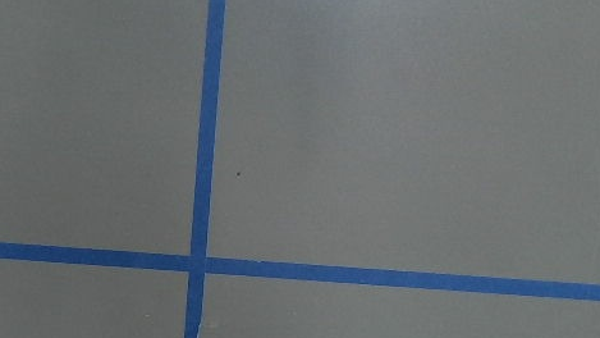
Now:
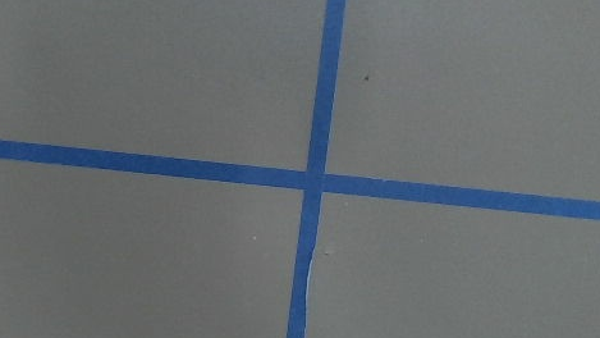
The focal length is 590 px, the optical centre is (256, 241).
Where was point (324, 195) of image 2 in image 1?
[206, 275]
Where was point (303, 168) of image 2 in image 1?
[187, 253]
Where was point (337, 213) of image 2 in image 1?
[218, 291]
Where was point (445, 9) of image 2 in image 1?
[303, 114]
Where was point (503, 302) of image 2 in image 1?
out of view
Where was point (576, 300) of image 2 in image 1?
out of view
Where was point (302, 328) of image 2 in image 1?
out of view
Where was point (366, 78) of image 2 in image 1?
[238, 174]
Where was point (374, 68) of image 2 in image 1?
[244, 165]
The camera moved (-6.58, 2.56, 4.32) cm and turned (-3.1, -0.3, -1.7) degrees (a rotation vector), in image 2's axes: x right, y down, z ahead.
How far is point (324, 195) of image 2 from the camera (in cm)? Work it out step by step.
In image 1: (206, 275)
Lens distortion: small
Corrected for the turn = (206, 275) rotated by (3.1, 0.3, 1.7) degrees = (209, 242)
Disparity in x = 209 − 324 = -115 px
Pixels from centre = 209 − 256 = -47 px
Depth = (focal length × move right − pixels from centre × move ahead) ÷ disparity = (590 × (-6.58) − (-47) × 4.32) ÷ (-115) = (-3882.2 − (-203.04)) ÷ (-115) = -3679.16 ÷ (-115) = 32.0 cm
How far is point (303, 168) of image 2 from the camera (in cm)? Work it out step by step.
In image 1: (187, 253)
Lens distortion: small
Corrected for the turn = (187, 253) rotated by (3.1, 0.3, 1.7) degrees = (190, 219)
Disparity in x = 190 − 303 = -113 px
Pixels from centre = 190 − 256 = -66 px
Depth = (focal length × move right − pixels from centre × move ahead) ÷ disparity = (590 × (-6.58) − (-66) × 4.32) ÷ (-113) = (-3882.2 − (-285.12)) ÷ (-113) = -3597.08 ÷ (-113) = 31.8 cm
